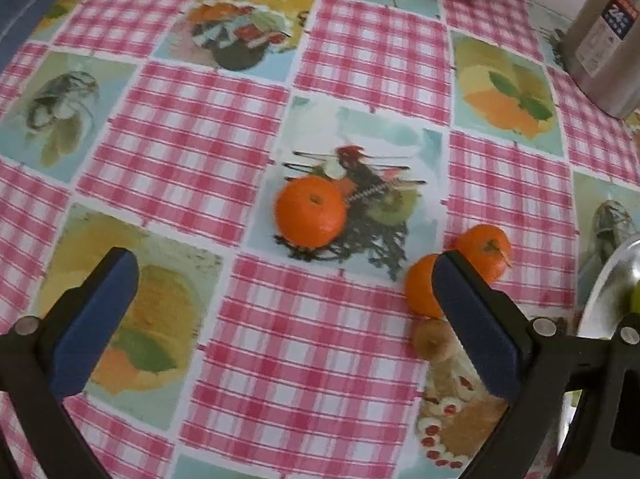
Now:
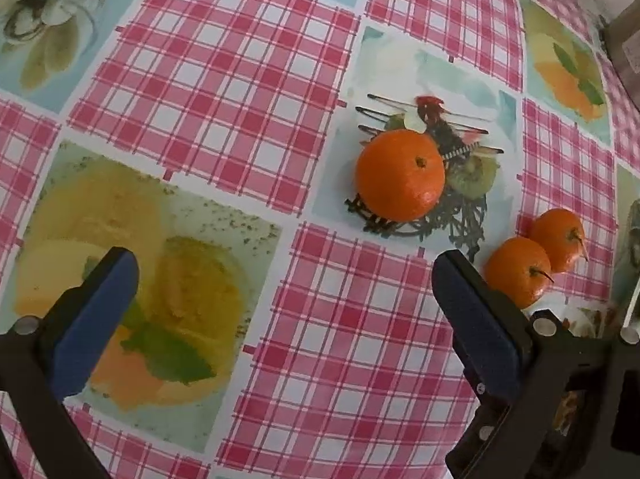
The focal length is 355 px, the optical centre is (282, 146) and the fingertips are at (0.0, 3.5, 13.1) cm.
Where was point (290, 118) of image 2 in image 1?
[231, 177]
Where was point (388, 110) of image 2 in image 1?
[310, 162]
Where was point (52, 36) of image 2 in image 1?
[62, 127]
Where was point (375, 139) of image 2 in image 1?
[285, 186]
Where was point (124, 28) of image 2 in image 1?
[113, 119]
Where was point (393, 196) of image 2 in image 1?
[297, 227]
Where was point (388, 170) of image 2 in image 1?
[291, 208]
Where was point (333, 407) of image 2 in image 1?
[270, 398]
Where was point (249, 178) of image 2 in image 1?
[200, 223]
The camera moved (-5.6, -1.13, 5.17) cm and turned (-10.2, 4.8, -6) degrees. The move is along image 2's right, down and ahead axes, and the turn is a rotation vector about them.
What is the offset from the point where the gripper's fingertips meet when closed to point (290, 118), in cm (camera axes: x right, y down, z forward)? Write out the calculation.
In image 1: (231, 177)
Lens distortion: small
Corrected for the turn = (231, 177) rotated by (10.2, -4.8, 6) degrees = (200, 107)
Disparity in x = 200 - 290 = -90 px
Pixels from centre = 200 - 282 = -82 px
Depth = (focal length · move right - pixels from centre · move ahead) / disparity = (355 · (-5.6) - (-82) · 5.17) / (-90) = (-1988 - (-423.94)) / (-90) = -1564.06 / (-90) = 17.4 cm
Right of the camera = (x - centre x) · depth / focal length = (290 - 282) · 17.4 / 355 = 0.4 cm
Down from the camera = (y - centre y) · depth / focal length = (118 - 146) · 17.4 / 355 = -1.4 cm
From the fingertips = (right, down, depth) - fingertips = (0.4, -1.4, 17.4) - (0.0, 3.5, 13.1) = (0.4, -4.9, 4.3) cm
Would the fingertips close on that exact spot? no
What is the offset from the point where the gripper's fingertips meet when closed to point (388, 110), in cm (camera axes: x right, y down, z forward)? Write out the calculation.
In image 1: (310, 162)
Lens distortion: small
Corrected for the turn = (310, 162) rotated by (10.2, -4.8, 6) degrees = (282, 100)
Disparity in x = 282 - 388 = -106 px
Pixels from centre = 282 - 282 = 0 px
Depth = (focal length · move right - pixels from centre · move ahead) / disparity = (355 · (-5.6) - 0 · 5.17) / (-106) = (-1988 - 0) / (-106) = -1988 / (-106) = 18.8 cm
Right of the camera ≈ 5.8 cm
Down from the camera ≈ -2.0 cm
From the fingertips = (right, down, depth) - fingertips = (5.8, -2.0, 18.8) - (0.0, 3.5, 13.1) = (5.8, -5.5, 5.7) cm
Would the fingertips close on that exact spot? no
